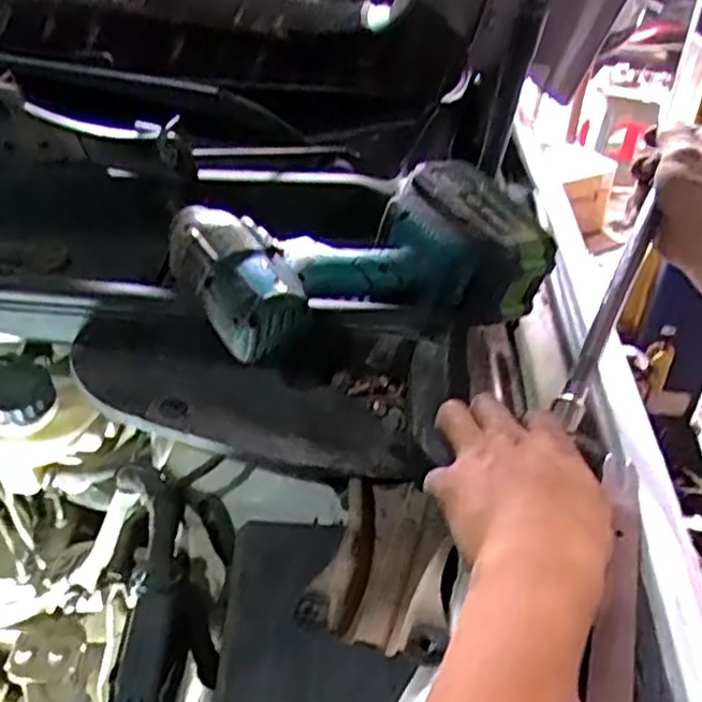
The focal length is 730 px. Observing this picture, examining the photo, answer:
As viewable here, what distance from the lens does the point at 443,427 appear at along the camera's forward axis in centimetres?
42.9

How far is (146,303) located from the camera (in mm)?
496

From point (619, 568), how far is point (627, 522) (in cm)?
2.9

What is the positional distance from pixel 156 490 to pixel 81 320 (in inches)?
4.99

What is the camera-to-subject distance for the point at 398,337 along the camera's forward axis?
541 millimetres

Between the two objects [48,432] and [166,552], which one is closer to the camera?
[166,552]

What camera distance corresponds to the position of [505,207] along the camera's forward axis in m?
0.553

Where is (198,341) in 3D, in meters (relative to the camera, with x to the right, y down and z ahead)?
(-0.106, -0.006, 0.505)

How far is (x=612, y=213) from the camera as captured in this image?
2.705 metres

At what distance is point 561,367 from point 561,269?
0.078m

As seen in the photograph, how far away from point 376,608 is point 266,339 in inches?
6.70

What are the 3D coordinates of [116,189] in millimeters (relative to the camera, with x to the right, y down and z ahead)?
(-179, -123, 556)

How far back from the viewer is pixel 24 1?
5.603 feet

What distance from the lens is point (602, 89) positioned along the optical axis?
7.113ft

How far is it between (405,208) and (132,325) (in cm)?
21.3

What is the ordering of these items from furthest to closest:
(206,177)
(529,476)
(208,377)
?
(206,177) > (208,377) > (529,476)

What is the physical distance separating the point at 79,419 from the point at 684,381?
4.991 feet

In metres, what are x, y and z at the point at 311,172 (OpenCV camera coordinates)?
(-0.033, -0.147, 0.604)

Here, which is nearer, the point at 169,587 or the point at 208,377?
the point at 169,587

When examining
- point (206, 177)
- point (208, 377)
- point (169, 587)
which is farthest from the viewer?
point (206, 177)

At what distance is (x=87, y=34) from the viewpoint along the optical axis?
176.5 cm

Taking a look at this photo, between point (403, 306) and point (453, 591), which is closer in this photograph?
point (453, 591)

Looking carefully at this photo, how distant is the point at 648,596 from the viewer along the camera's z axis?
403 millimetres
